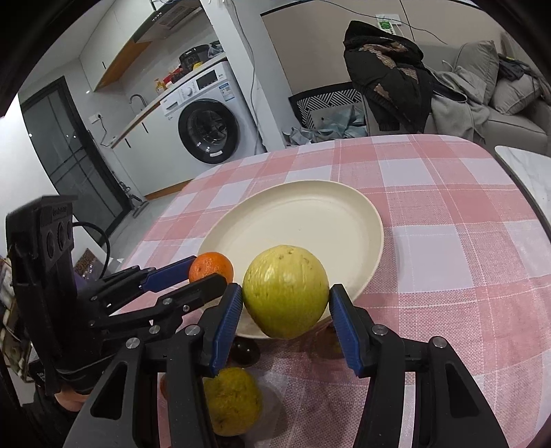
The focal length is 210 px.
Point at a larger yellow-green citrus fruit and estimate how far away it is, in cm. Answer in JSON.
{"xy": [286, 291], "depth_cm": 10.2}
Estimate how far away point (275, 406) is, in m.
0.119
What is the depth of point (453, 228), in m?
0.166
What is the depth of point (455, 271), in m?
0.139
